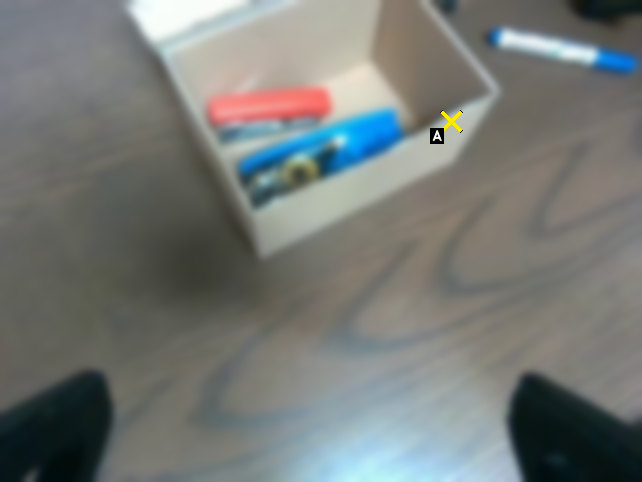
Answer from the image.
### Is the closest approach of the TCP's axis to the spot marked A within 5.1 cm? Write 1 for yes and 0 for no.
0

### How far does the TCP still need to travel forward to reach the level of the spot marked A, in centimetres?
23.3 cm

